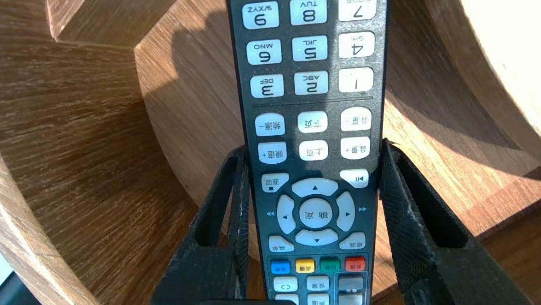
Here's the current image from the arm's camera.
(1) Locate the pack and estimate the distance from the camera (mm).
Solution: Not found.
(2) Calculate the distance from point (345, 212) to point (479, 44).
Solution: Roughly 61 mm.
(3) Point to a black remote control, then give the depth in mm.
Solution: (312, 81), 87 mm
